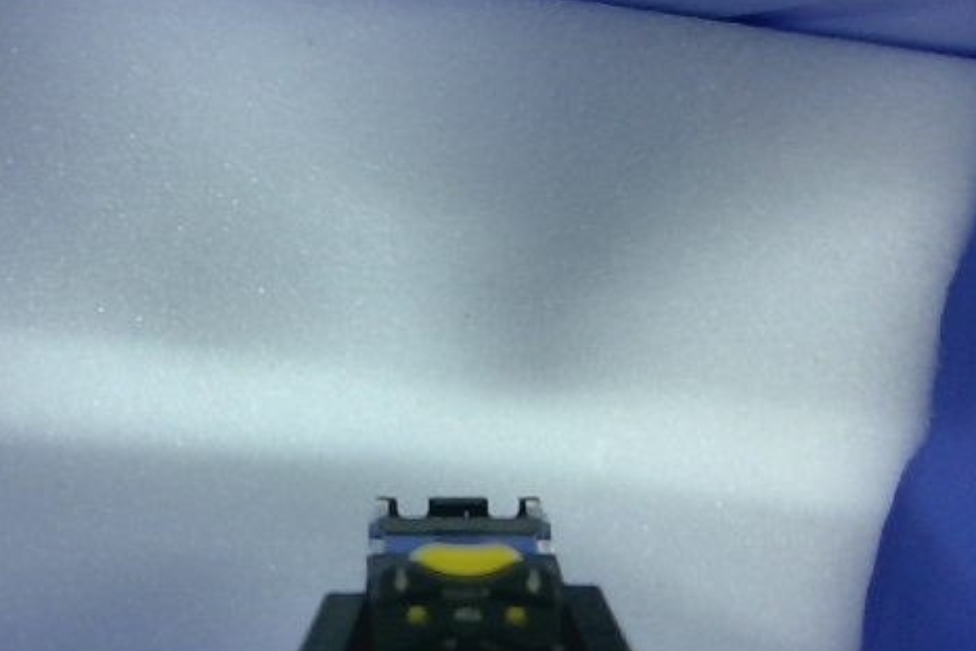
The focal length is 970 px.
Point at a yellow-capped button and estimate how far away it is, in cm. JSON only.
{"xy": [451, 559], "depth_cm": 14.5}
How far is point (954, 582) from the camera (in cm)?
22.6
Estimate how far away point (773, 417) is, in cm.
22.7
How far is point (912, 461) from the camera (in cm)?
23.3
